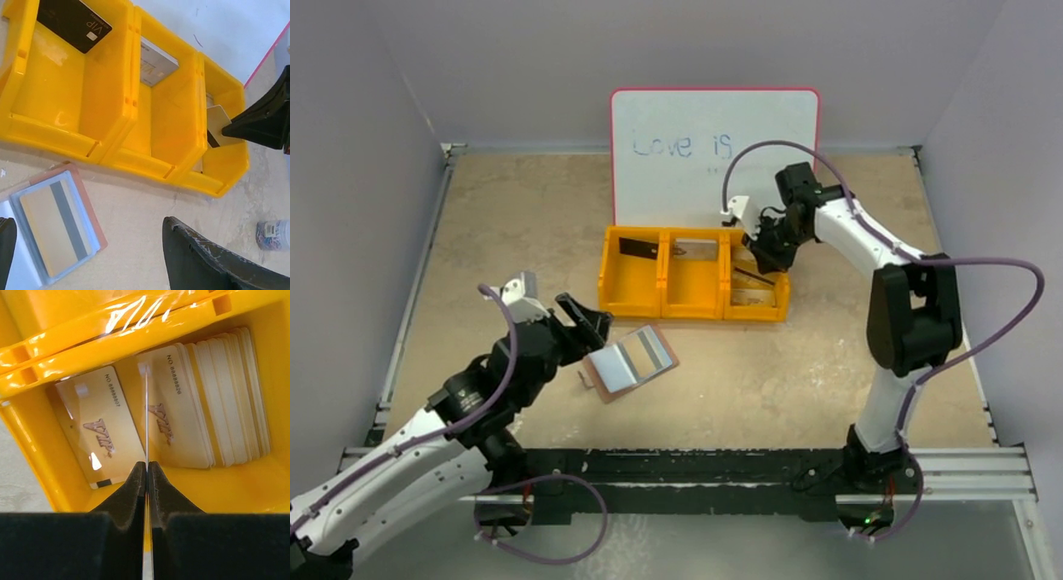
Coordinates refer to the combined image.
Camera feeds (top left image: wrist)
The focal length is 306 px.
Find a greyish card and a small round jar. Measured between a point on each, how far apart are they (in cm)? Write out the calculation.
Greyish card: pixel (156, 62), depth ≈ 40.5 cm
Small round jar: pixel (275, 234), depth ≈ 55.7 cm
Gap across the image ≈ 35.7 cm
Depth gap = 55.7 - 40.5 = 15.2 cm
Total distance = √(gap across the image² + depth gap²) = √(35.7² + 15.2²) = 38.8 cm
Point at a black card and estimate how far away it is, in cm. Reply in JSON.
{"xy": [75, 25], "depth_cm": 34.2}
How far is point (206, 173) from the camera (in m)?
0.482
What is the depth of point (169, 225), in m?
0.136
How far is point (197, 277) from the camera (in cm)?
9.5
